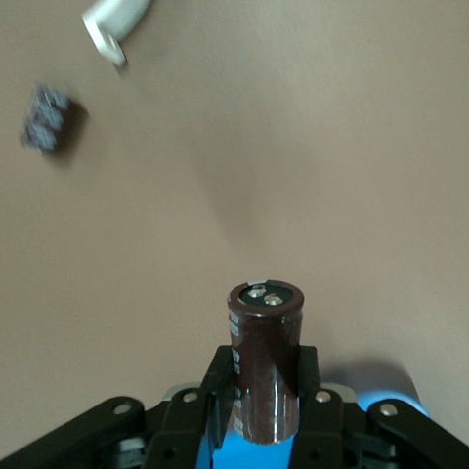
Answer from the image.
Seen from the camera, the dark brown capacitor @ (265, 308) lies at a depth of 14cm.
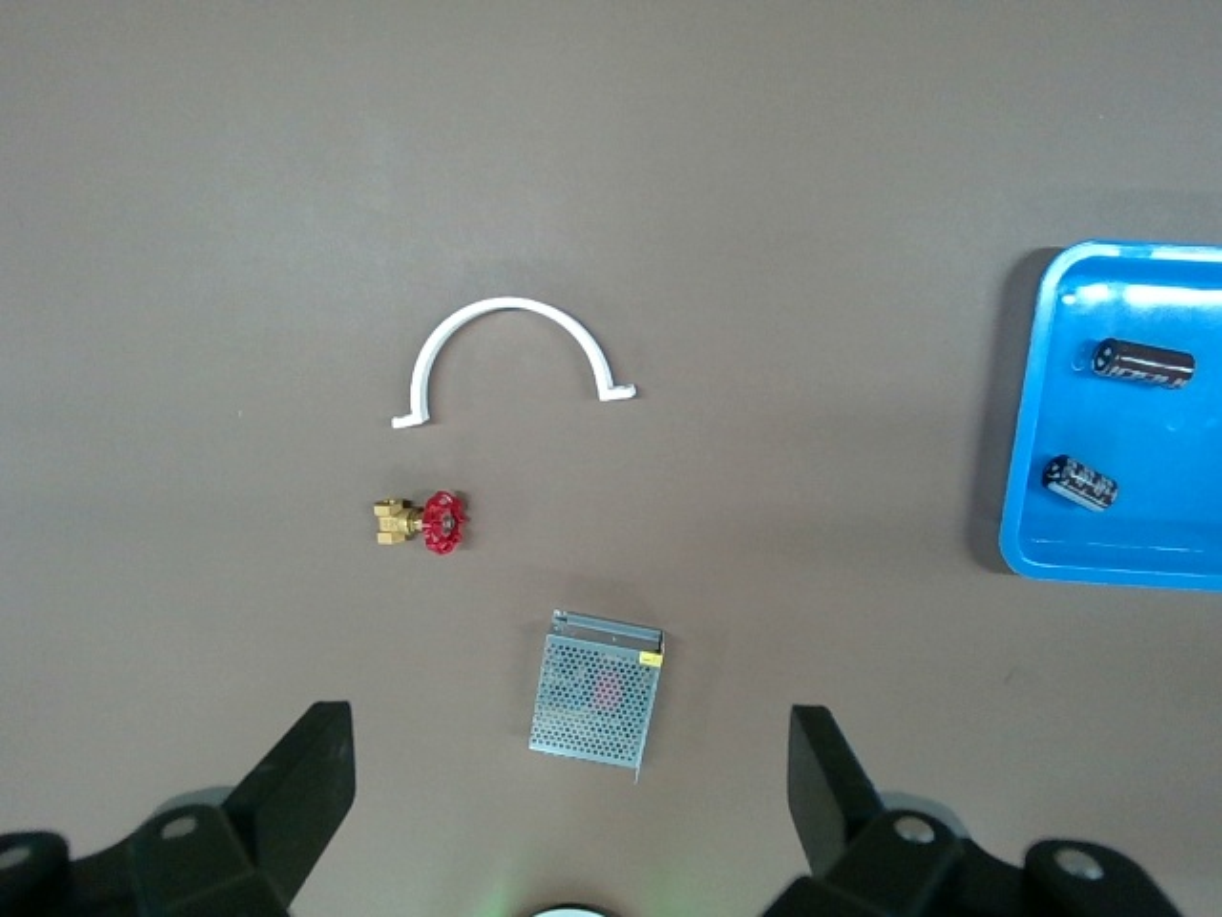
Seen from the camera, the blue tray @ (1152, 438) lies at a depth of 60cm.
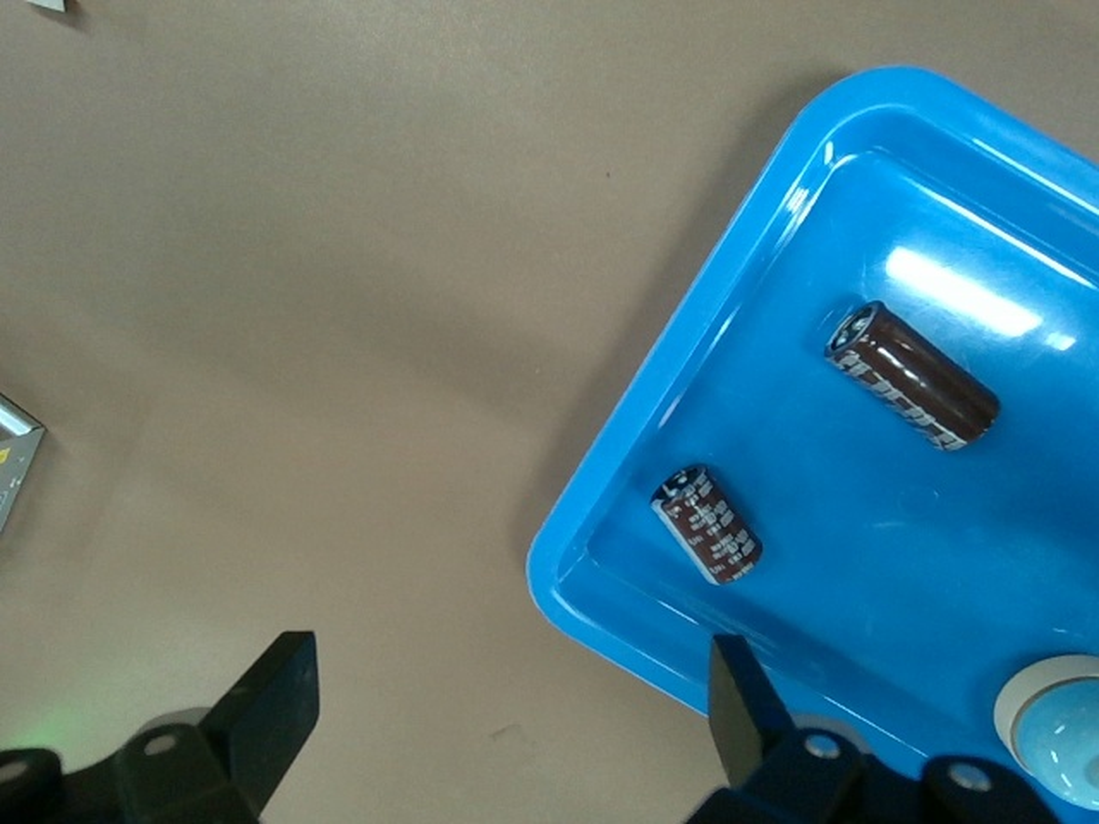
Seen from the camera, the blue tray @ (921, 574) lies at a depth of 30cm.
